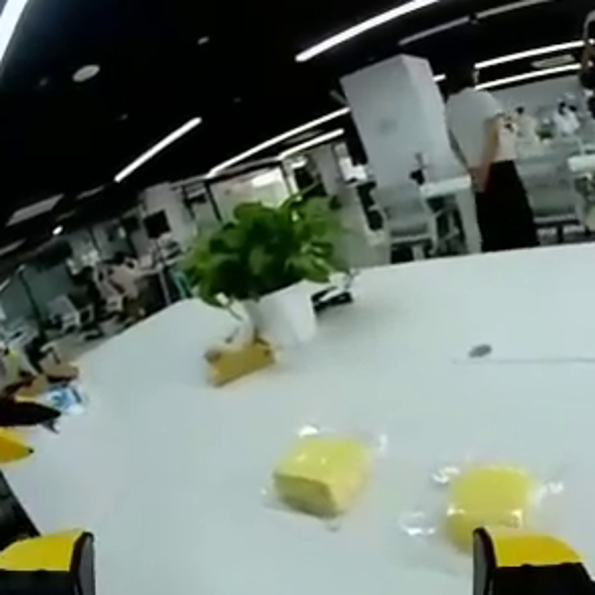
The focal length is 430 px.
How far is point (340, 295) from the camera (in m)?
1.115
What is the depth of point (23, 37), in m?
1.929
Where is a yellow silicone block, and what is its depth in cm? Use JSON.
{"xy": [323, 472], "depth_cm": 43.3}
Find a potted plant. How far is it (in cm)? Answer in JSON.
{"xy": [260, 262], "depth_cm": 80.6}
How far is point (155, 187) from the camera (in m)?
5.751
